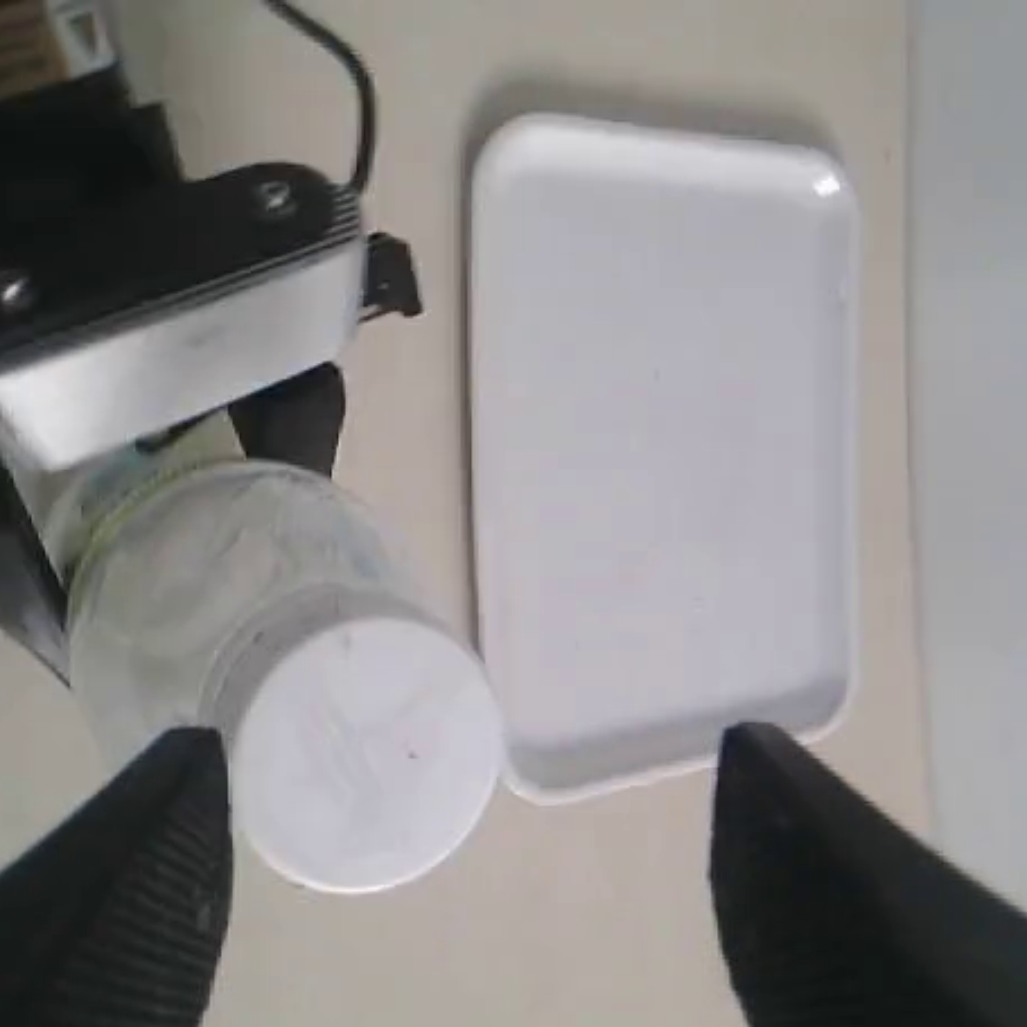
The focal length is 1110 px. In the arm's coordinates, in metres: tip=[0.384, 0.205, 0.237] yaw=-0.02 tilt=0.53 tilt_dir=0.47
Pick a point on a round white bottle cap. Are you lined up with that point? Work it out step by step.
Round white bottle cap: at (364, 743)
Spot straight below the gripper: (356, 720)
Gap right in the image ≈ 0.001 m
Gap up in the image ≈ -0.003 m
Image right, in the arm's axes = (cos(yaw), sin(yaw)) = (cos(-0.02), sin(-0.02)) = (1.000, -0.020)
Image up, in the arm's axes = (-sin(yaw), cos(yaw)) = (0.020, 1.000)
Move = gap right × image right + gap up × image up = 0.001 × (1.000, -0.020) + (-0.003) × (0.020, 1.000) = (0.001, -0.003) m
New position = tip + move = (0.384, 0.205) + (0.001, -0.003) = (0.385, 0.202) m
Distance to move = √(0.001² + (-0.003)²) = 0.003 m
Lined up (within 0.02 m)? 0.003 < 0.02, so yes
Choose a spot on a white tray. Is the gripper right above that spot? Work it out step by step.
White tray: at (664, 276)
Spot straight below the gripper: (356, 720)
Gap right in the image ≈ 0.233 m
Gap up in the image ≈ 0.087 m
Image right, in the arm's axes = (cos(yaw), sin(yaw)) = (cos(-0.02), sin(-0.02)) = (1.000, -0.020)
Image up, in the arm's axes = (-sin(yaw), cos(yaw)) = (0.020, 1.000)
Move = gap right × image right + gap up × image up = 0.233 × (1.000, -0.020) + 0.087 × (0.020, 1.000) = (0.235, 0.082) m
New position = tip + move = (0.384, 0.205) + (0.235, 0.082) = (0.619, 0.287) m
Distance to move = √(0.235² + 0.082²) = 0.249 m
Lined up (within 0.02 m)? 0.249 ≥ 0.02, so no
